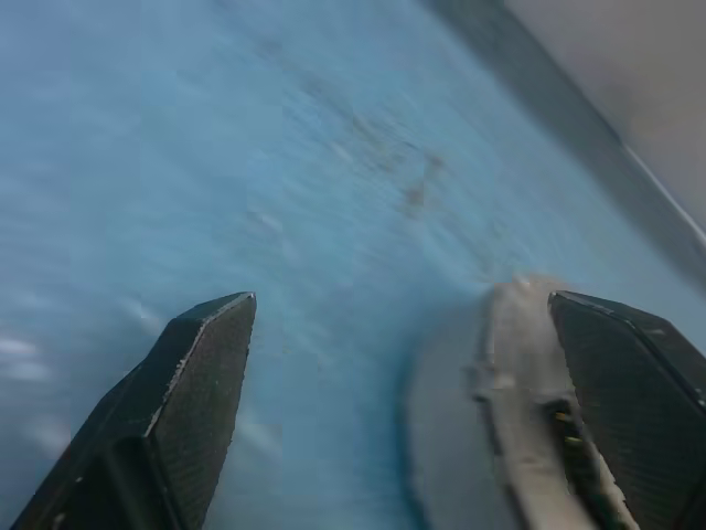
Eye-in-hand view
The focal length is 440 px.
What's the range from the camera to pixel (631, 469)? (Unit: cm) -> 7.4
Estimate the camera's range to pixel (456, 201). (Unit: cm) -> 22.2
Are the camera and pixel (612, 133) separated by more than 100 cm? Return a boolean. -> False
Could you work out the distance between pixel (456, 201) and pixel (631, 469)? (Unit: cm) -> 16.4
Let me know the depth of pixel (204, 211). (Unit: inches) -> 5.3
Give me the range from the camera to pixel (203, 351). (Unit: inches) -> 2.9
